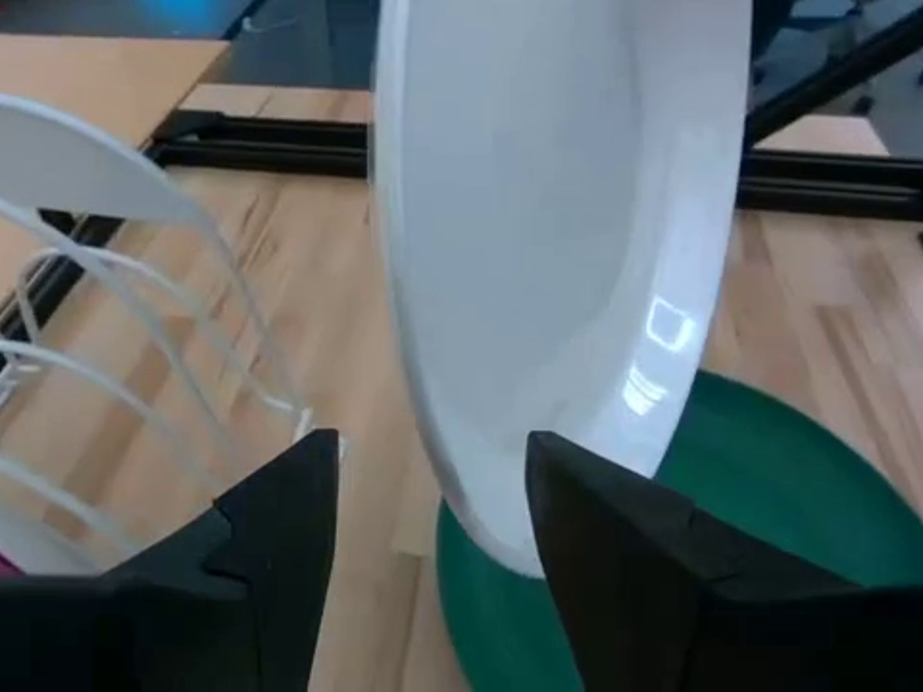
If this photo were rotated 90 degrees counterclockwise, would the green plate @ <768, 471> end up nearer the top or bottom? top
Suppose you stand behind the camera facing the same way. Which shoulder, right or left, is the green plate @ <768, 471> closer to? right
